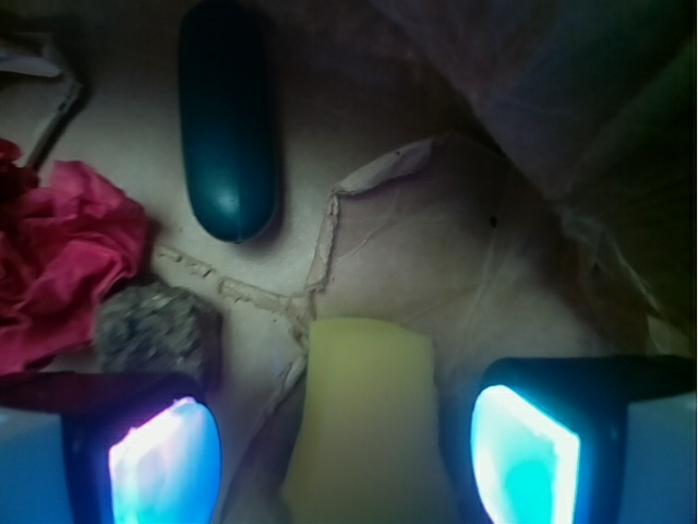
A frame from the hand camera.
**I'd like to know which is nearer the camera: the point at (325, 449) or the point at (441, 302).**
the point at (325, 449)

